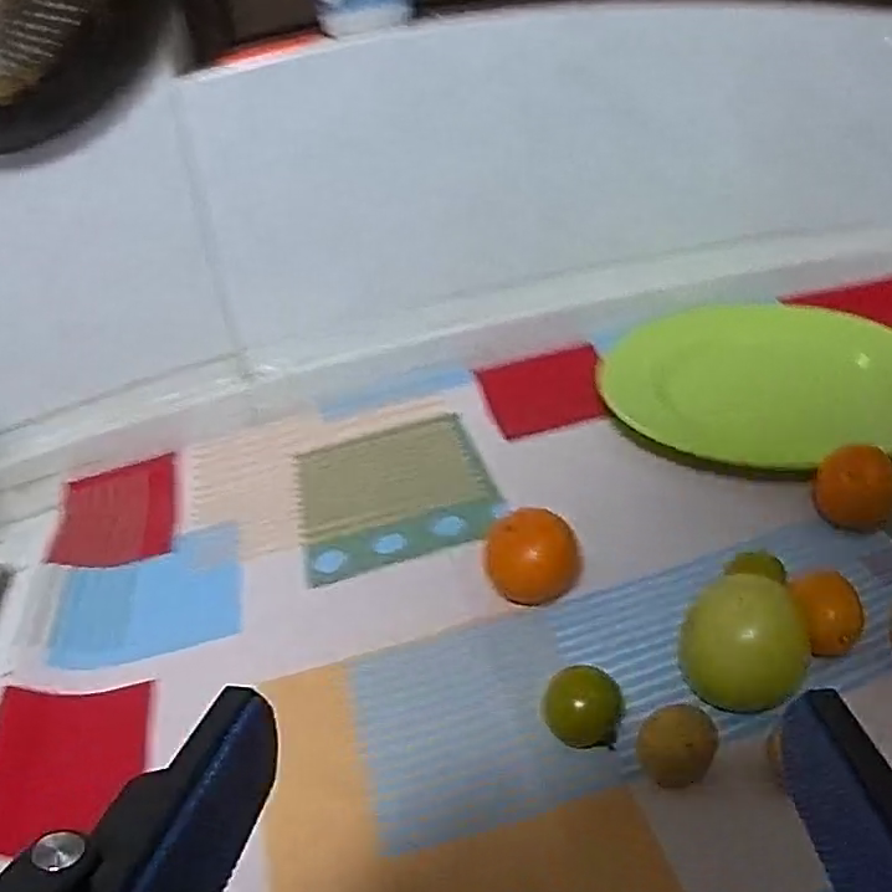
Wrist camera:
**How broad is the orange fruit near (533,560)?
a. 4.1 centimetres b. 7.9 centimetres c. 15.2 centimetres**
a

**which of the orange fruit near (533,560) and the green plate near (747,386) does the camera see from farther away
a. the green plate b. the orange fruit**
a

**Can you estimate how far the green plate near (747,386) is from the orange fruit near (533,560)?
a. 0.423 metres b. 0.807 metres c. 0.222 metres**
c

